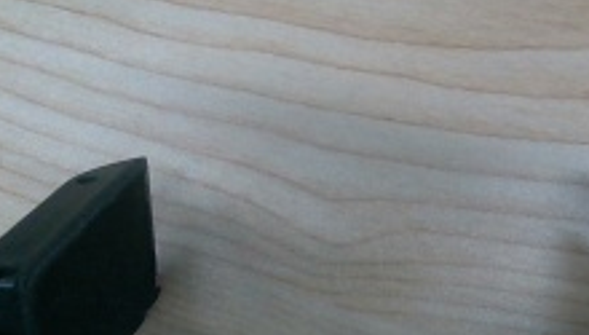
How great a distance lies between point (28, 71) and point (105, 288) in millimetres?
71

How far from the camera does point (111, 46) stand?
130mm

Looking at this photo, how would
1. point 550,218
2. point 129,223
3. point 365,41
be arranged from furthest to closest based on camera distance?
point 365,41, point 550,218, point 129,223

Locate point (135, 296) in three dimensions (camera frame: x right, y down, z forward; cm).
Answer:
(-2.3, 1.9, 8.5)

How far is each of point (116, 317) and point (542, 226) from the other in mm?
75

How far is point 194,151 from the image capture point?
11.7cm

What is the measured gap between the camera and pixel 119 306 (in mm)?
80

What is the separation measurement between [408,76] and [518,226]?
38 millimetres

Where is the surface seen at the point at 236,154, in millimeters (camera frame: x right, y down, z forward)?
(-11, -3, 116)

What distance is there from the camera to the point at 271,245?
0.107m

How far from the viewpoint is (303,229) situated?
0.108 metres

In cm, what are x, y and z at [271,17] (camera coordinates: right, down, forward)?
(-0.5, -3.4, 13.1)

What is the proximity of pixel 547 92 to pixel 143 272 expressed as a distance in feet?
0.284

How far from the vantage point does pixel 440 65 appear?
0.123m

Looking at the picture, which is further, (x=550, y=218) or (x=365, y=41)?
(x=365, y=41)

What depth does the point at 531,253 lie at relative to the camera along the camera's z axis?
0.103 metres

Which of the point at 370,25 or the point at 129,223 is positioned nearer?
the point at 129,223

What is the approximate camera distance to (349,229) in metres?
0.107

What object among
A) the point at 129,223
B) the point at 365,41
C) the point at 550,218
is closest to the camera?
the point at 129,223

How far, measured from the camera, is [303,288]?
0.337 feet

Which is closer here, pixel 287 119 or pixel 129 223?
pixel 129 223

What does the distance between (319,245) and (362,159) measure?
0.019 meters

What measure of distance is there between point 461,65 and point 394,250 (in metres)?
0.044
